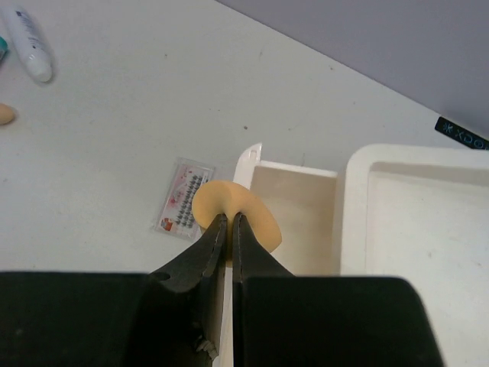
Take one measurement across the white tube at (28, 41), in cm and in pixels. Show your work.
Actual size ≈ 4.5 cm
Opposite edges: (15, 48), (41, 36)
Size in the image = sqrt((41 - 15)^2 + (48 - 36)^2) = 29 px
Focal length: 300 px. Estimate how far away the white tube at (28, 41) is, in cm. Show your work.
Depth = focal length * actual size / size in the image = 300 * 4.5 / 29 = 46.6 cm
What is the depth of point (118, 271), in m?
0.410
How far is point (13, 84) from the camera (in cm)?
50.7
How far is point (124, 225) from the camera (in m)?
0.432
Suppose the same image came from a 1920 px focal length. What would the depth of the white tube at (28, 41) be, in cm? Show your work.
Depth = focal length * actual size / size in the image = 1920 * 4.5 / 29 = 297.9 cm
